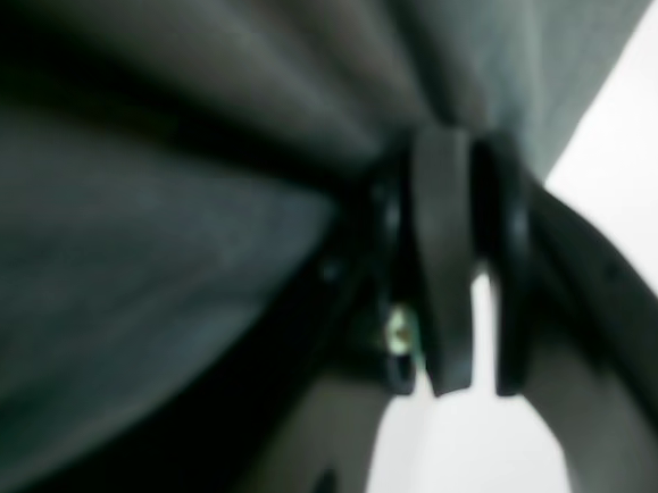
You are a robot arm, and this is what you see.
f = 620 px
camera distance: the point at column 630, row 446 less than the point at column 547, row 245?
Yep.
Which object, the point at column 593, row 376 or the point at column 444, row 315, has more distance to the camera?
point at column 444, row 315
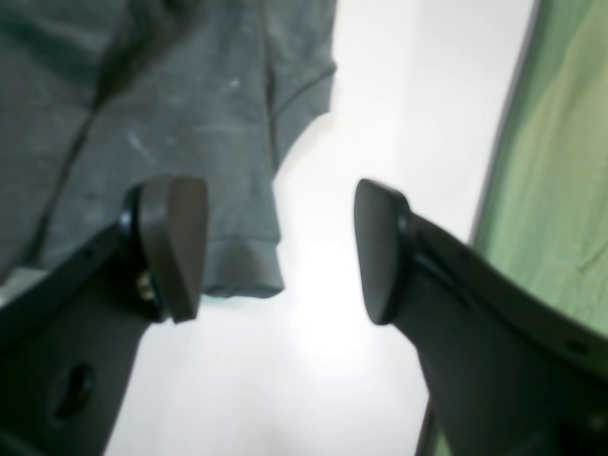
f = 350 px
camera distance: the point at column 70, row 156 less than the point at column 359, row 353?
Yep.
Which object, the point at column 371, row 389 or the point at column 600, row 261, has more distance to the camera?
point at column 600, row 261
